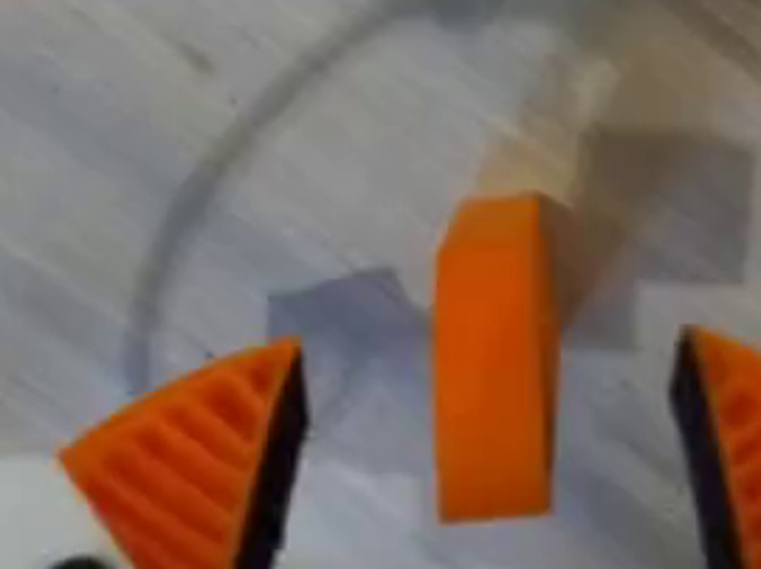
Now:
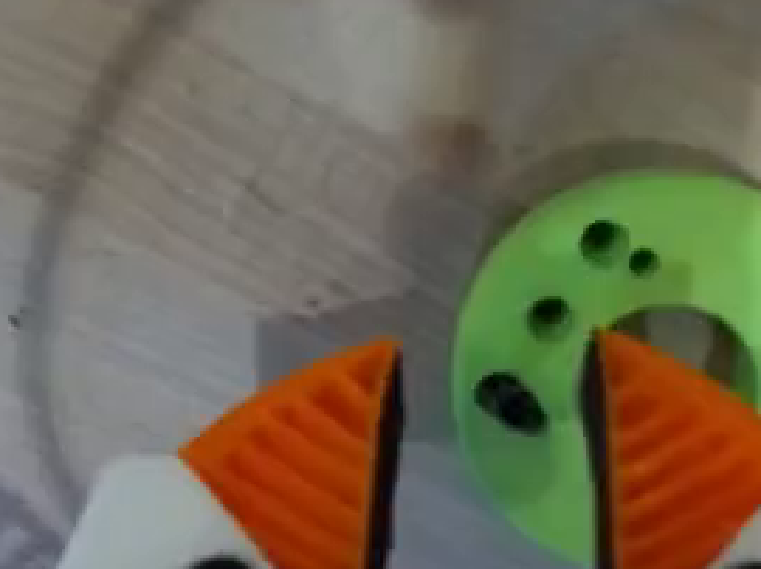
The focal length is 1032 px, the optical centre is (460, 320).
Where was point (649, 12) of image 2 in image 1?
out of view
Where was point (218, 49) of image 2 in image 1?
out of view
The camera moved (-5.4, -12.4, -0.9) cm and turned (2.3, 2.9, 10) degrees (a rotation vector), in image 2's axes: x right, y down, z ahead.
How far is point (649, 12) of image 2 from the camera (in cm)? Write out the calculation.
Match in image 1: out of view, so can't triangulate
Estimated depth: about 21.1 cm
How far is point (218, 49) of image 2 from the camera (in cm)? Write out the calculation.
Match in image 1: out of view, so can't triangulate
Estimated depth: about 21.3 cm
